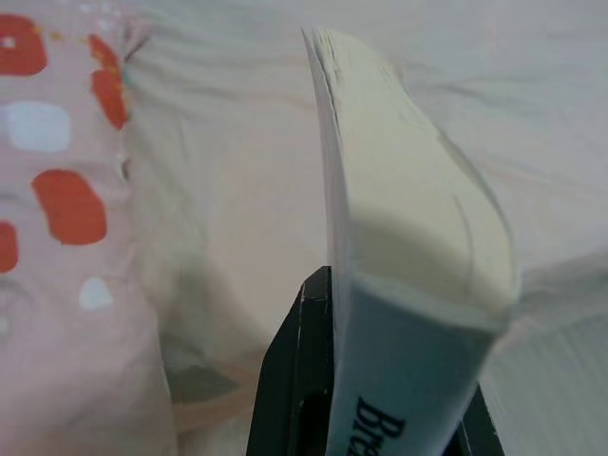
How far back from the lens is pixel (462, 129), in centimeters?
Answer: 49.7 cm
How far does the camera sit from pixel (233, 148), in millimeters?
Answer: 466 mm
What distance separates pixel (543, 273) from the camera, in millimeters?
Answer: 429 mm
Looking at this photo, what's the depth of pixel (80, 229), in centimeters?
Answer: 30.2 cm
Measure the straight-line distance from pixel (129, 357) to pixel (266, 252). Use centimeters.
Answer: 15.9 cm
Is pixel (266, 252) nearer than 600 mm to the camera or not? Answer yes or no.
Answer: yes
